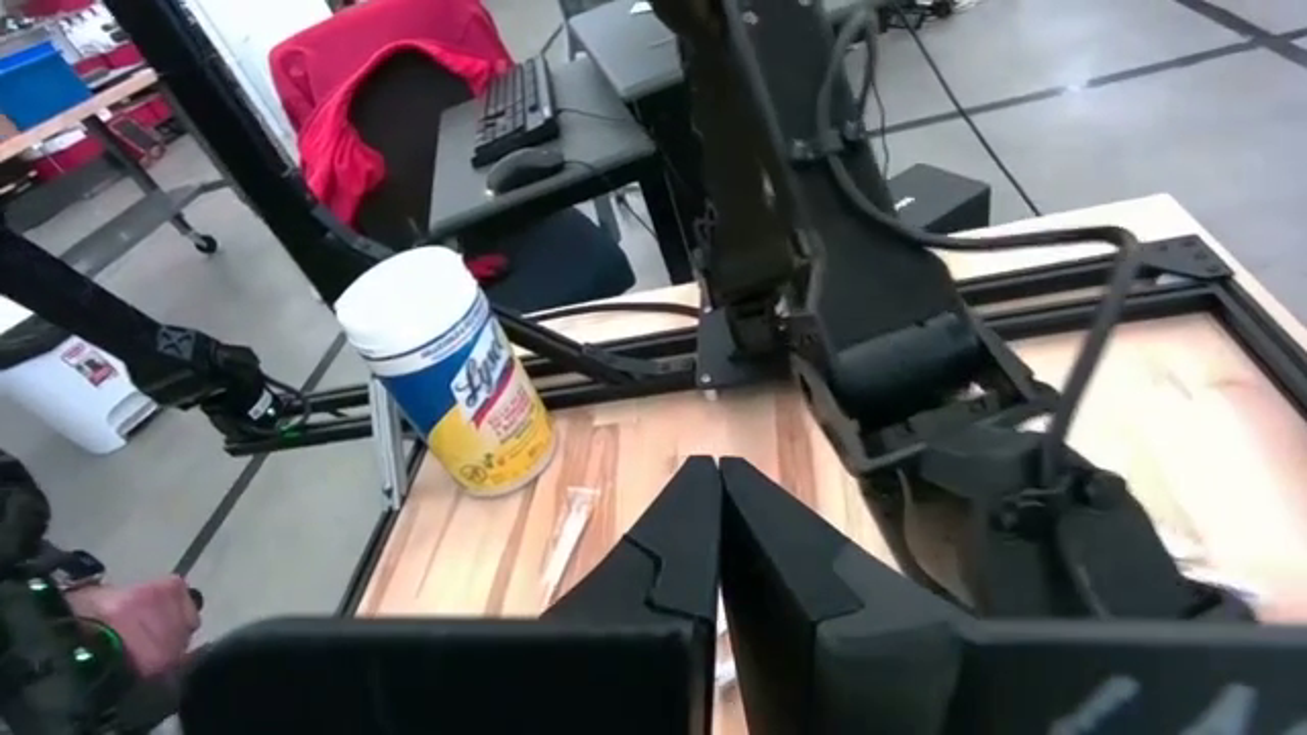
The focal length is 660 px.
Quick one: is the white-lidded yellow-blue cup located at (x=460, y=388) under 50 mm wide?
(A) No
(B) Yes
(A) No

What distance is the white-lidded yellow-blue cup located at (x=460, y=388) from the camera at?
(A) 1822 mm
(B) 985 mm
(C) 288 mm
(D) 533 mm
(D) 533 mm

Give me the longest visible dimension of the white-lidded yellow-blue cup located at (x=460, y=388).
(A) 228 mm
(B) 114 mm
(A) 228 mm

